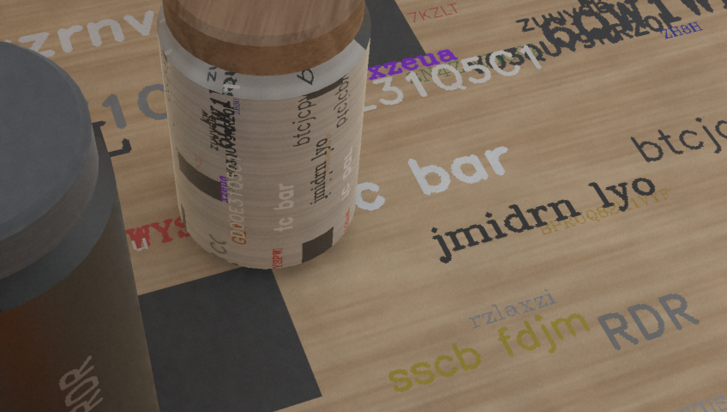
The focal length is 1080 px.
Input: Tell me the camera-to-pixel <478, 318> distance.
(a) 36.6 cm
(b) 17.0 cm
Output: a
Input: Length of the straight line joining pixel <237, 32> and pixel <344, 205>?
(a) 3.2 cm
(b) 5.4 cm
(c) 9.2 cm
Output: c
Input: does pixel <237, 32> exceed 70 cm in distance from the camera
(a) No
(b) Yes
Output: a
